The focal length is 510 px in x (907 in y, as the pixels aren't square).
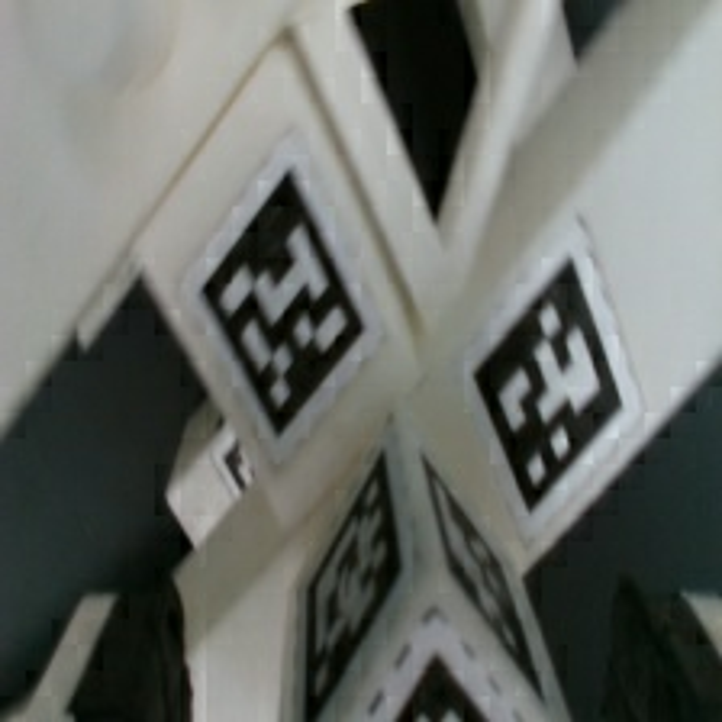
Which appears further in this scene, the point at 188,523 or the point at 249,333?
the point at 188,523

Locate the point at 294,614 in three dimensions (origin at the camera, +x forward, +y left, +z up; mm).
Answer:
(77, 11, -22)

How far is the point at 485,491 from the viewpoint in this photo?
0.310 feet

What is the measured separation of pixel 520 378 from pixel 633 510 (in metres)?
0.150

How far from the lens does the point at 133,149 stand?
79mm

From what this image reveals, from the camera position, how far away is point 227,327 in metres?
0.086

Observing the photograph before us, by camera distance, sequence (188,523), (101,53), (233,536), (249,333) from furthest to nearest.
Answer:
(188,523), (233,536), (249,333), (101,53)

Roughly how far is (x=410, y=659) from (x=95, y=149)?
6.3 centimetres

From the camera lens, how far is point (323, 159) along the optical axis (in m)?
0.084

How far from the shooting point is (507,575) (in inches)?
2.97

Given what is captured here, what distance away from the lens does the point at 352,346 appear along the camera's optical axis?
88mm

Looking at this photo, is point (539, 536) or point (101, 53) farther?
point (539, 536)

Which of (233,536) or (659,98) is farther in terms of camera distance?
(233,536)

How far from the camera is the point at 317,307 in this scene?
8.7cm

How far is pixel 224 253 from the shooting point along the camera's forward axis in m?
0.084

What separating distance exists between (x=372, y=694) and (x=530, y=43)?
0.215 feet

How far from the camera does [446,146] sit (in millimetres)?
180

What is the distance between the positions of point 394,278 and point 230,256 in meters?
0.030

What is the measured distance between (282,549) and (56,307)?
4.4 centimetres

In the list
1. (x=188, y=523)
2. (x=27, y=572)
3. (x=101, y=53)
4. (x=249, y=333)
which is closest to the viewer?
(x=101, y=53)

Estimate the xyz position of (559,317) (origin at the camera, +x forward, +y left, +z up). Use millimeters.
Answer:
(89, -34, 4)

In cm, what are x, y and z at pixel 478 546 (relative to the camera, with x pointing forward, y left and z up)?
(7.9, -1.7, -1.7)
